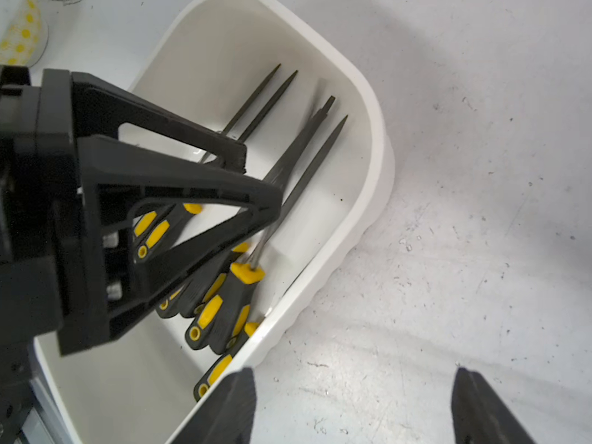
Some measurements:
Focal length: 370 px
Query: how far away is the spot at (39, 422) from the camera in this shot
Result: 375 mm
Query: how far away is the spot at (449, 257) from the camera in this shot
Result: 205 mm
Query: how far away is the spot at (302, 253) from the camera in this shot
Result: 252 mm
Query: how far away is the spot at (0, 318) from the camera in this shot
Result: 122 mm
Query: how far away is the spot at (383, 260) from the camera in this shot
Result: 225 mm
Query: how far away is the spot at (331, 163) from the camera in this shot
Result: 246 mm
